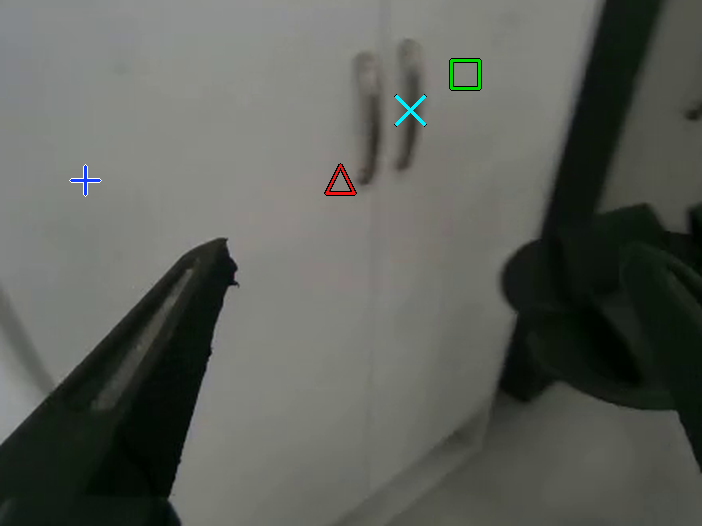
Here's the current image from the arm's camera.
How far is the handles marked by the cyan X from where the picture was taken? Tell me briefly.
It's 28.9 cm away.
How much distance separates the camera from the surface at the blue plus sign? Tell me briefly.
I'd say 20.0 cm.
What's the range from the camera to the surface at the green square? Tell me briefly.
It's 31.4 cm away.
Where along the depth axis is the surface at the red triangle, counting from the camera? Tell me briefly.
The camera is 28.6 cm from the surface at the red triangle.
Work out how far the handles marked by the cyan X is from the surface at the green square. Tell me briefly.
It's about 5.3 cm.
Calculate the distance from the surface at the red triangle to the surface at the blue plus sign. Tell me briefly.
Around 12.8 cm.
